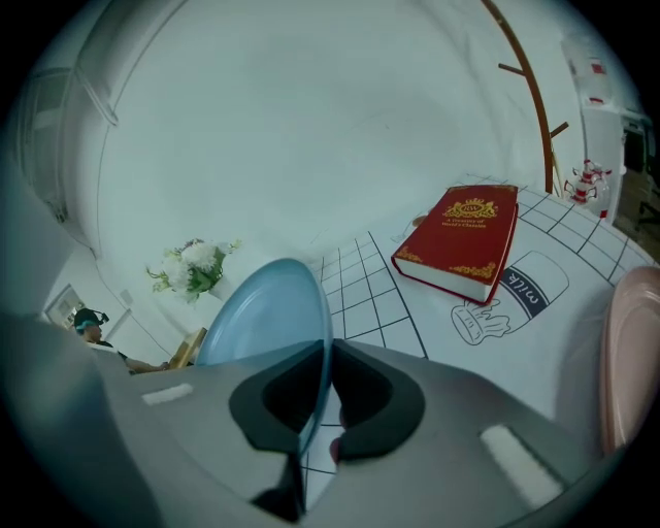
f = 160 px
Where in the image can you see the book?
(459, 240)
